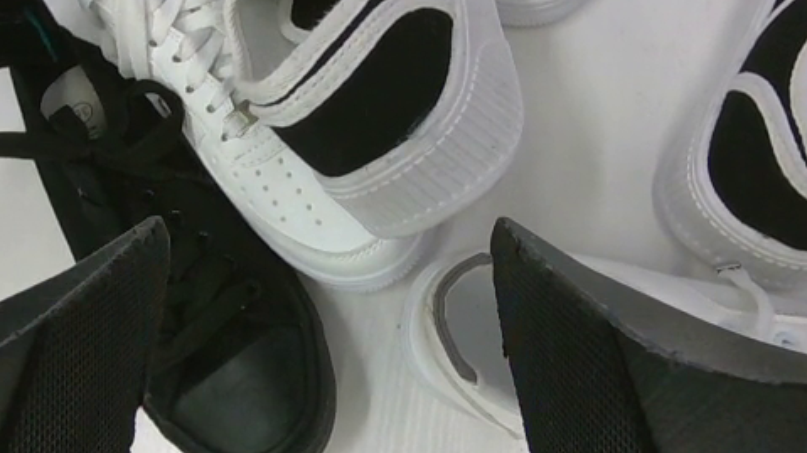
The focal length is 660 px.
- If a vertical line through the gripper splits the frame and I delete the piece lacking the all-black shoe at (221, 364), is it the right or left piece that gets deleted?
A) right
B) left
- A)
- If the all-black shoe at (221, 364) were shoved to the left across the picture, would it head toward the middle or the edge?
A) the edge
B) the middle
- A)
